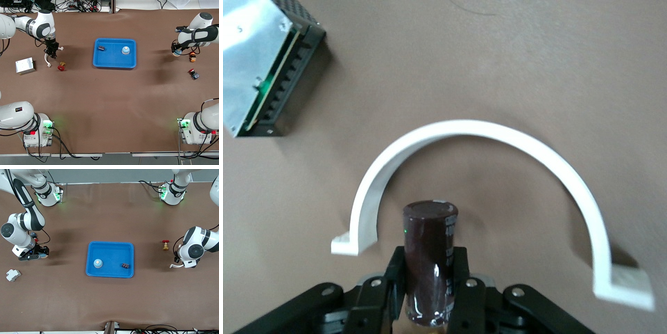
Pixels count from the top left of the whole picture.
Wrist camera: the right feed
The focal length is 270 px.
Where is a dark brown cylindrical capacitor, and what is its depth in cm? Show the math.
Position in the image: (429, 258)
Edges: (406, 263), (451, 263)
Size in the image = 451 - 406 = 45 px
Actual size ≈ 2.4 cm
Distance = focal length · actual size / size in the image = 270 · 2.4 / 45 = 14.4 cm
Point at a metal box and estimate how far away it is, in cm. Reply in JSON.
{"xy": [258, 63], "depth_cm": 17.8}
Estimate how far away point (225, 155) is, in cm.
26.1
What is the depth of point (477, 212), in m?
0.177
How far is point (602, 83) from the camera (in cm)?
14.3
